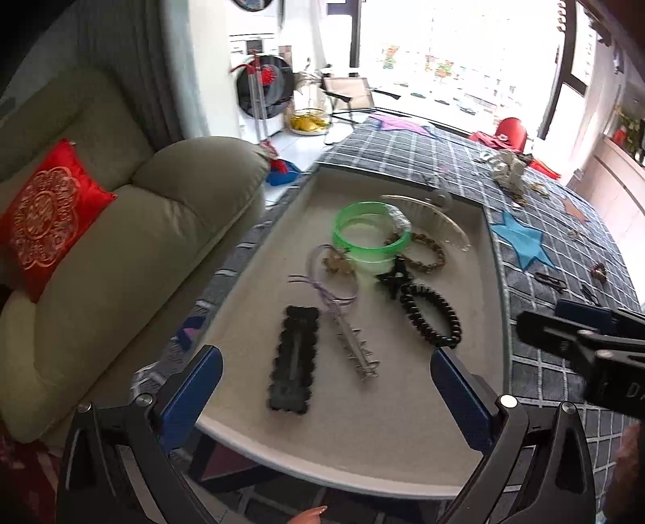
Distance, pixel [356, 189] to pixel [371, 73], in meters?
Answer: 2.139 m
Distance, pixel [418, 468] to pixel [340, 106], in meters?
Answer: 1.679 m
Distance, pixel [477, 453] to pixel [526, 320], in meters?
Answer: 0.107 m
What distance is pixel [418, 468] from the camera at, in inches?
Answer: 4.8 in
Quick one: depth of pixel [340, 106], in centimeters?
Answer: 130.1 cm
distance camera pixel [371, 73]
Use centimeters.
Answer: 160.4 cm
